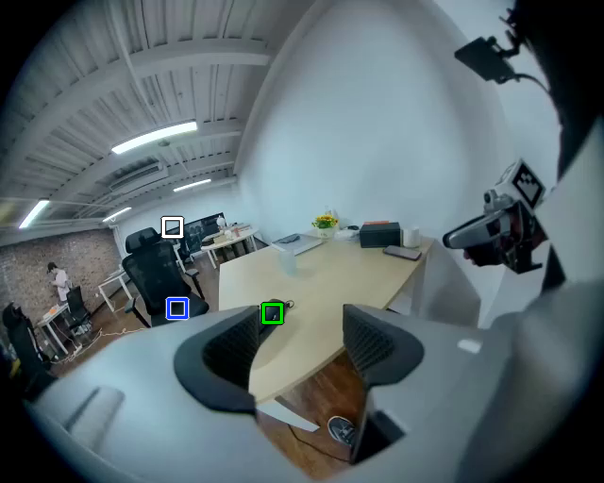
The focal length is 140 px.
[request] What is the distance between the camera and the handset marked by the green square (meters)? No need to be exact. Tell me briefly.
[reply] 0.4 m from the camera.
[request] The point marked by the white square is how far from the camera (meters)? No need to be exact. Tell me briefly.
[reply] Maybe 3.6 m.
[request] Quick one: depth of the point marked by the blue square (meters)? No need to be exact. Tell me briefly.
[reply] Around 0.9 m.
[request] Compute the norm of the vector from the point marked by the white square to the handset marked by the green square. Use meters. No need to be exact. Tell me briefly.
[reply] It comes to 5.3 m.
